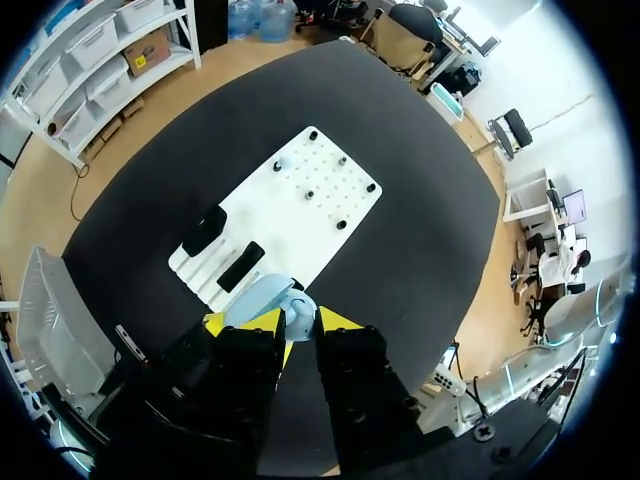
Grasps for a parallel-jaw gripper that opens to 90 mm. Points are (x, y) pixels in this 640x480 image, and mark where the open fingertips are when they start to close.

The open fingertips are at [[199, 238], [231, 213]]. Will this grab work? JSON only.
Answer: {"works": false, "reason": "finger_hits_object"}

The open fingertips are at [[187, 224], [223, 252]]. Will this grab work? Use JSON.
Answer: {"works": true}

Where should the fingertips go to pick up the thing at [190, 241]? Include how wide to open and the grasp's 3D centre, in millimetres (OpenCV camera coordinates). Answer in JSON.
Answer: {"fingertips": [[195, 221], [220, 248]], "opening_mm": 49, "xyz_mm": [-123, 1, 242]}

